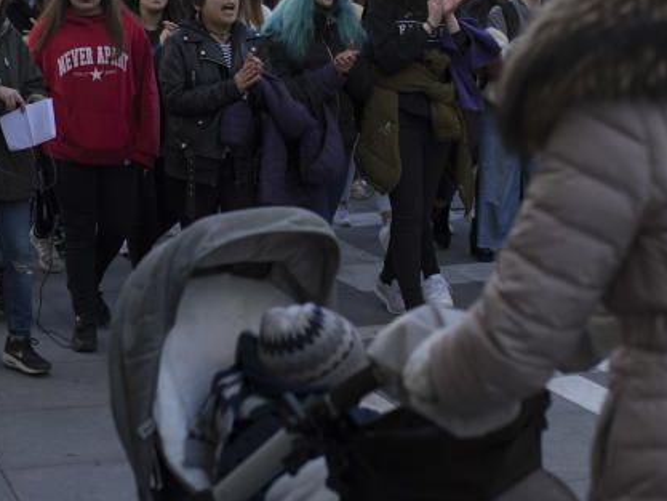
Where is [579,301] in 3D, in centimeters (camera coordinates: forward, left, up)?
(250, -39, -8)

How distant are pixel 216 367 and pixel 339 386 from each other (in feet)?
3.07

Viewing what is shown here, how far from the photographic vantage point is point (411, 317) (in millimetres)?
2902

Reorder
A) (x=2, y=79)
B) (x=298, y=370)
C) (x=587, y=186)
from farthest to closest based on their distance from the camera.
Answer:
(x=2, y=79), (x=298, y=370), (x=587, y=186)

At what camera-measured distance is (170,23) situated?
8.99m

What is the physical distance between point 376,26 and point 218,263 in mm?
4480

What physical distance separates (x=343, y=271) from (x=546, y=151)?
7.21 meters

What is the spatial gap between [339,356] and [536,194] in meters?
1.00

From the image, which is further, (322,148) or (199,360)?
(322,148)

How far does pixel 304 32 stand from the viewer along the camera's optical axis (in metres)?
7.74

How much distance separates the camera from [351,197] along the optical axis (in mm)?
12839

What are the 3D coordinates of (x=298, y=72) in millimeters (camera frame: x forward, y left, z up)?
(7722, 174, 878)

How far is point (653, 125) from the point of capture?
2.46 metres

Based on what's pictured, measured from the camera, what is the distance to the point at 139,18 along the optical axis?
9420 millimetres

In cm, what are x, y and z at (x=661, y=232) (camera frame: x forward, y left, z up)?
(249, -52, 3)

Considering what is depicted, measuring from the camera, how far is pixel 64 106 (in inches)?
298

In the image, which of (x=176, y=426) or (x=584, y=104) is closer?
(x=584, y=104)

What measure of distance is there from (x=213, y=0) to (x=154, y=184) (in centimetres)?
119

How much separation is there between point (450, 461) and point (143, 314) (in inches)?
40.3

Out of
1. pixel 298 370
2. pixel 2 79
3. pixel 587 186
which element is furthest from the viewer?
pixel 2 79

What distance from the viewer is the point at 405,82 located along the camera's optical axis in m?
8.11

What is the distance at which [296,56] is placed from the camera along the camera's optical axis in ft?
25.3

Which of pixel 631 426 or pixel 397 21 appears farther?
pixel 397 21
